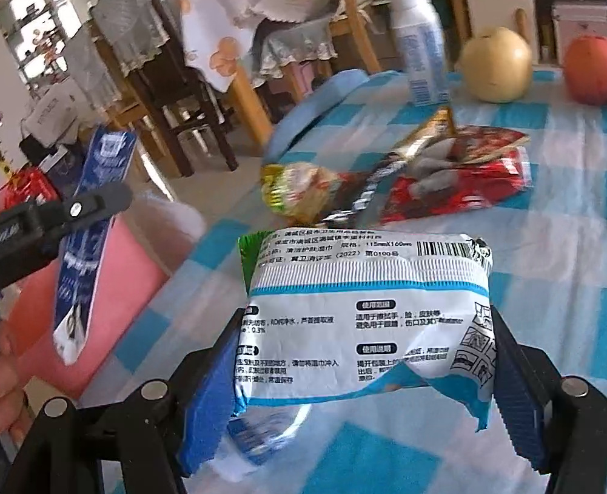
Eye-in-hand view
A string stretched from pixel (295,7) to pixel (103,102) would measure 101.1 cm.
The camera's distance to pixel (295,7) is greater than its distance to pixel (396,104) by 75.9 cm.
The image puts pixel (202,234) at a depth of 37.4 cm.
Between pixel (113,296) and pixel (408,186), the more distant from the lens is pixel (113,296).
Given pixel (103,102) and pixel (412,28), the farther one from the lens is pixel (103,102).
